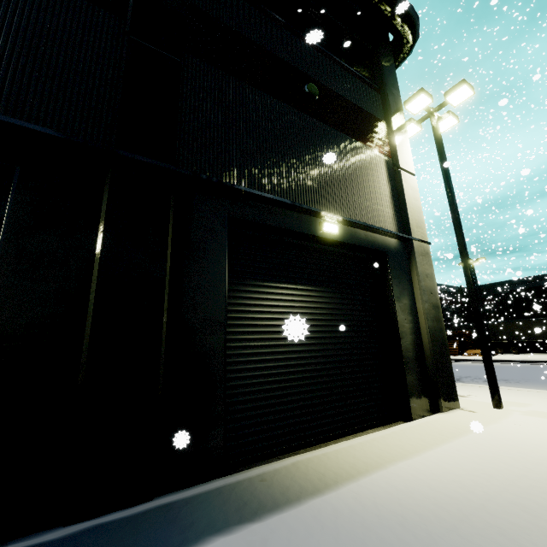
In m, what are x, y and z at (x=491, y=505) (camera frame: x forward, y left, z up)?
(3.13, -2.50, -2.66)

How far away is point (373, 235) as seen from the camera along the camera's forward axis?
7.73 m

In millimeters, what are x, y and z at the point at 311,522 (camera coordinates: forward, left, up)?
(2955, -411, -2692)

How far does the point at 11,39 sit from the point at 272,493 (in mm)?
7452

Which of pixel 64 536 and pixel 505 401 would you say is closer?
pixel 64 536

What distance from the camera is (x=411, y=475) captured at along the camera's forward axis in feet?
12.7

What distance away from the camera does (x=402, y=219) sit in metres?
8.72

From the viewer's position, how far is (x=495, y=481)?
12.0ft

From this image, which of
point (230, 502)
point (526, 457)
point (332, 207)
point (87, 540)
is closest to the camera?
point (87, 540)

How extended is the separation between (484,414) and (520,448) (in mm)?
2434

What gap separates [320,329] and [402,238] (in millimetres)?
4143

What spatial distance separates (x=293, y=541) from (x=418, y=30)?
15.5 m

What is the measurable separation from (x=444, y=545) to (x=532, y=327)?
3997cm

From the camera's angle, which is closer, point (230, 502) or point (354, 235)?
point (230, 502)

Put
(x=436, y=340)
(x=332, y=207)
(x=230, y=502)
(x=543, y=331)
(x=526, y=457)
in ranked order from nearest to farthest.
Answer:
(x=230, y=502) → (x=526, y=457) → (x=332, y=207) → (x=436, y=340) → (x=543, y=331)

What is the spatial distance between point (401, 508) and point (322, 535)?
1.05m

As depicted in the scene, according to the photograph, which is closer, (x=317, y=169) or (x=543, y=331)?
(x=317, y=169)

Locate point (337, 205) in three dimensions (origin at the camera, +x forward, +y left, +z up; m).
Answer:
(7.20, -1.68, 1.79)

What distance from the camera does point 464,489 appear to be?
349 centimetres

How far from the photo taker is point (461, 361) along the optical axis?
2520cm

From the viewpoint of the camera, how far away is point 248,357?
5.24 metres

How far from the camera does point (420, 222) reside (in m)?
8.91

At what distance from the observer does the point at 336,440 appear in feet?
19.1
